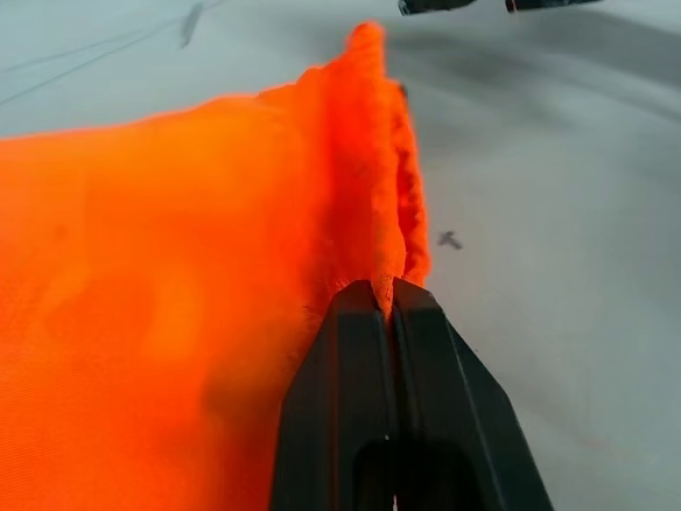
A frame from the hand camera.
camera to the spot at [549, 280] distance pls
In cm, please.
Close to 14.2 centimeters.
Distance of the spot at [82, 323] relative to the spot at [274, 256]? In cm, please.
Just about 5.1 centimeters.
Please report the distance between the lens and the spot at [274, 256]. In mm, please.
I'd estimate 121 millimeters.
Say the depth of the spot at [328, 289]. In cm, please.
11.3 centimeters from the camera.
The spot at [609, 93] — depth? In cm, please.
Approximately 21.0 centimeters.
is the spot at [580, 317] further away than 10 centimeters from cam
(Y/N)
Y
